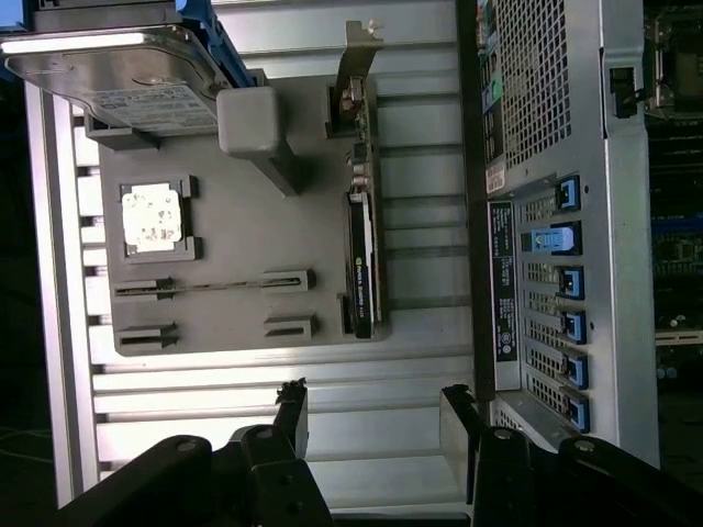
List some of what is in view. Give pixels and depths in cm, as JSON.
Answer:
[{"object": "gpu", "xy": [363, 258], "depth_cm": 26.0}]

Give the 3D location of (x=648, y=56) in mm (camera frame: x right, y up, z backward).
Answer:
(217, 155, -311)

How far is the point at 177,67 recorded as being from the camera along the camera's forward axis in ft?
0.702

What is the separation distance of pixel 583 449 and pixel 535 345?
21.3 cm

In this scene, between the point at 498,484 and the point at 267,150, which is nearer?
the point at 498,484

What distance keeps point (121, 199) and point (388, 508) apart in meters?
0.320

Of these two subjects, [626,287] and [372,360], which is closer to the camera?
[626,287]

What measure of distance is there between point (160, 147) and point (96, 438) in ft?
0.800

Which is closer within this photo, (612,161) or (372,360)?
(612,161)

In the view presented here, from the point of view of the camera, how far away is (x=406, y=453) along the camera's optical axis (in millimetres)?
345

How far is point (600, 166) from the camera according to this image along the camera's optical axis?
17.3 centimetres

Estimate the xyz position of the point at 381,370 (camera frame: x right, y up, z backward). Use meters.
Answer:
(0.025, -0.081, -0.345)

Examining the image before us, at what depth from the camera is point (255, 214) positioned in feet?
1.102

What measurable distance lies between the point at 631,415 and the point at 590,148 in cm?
11.0

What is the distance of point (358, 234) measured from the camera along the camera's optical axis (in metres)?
0.259

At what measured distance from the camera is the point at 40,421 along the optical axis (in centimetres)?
120.1

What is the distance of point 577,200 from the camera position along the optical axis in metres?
0.191

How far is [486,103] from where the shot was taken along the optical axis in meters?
0.310
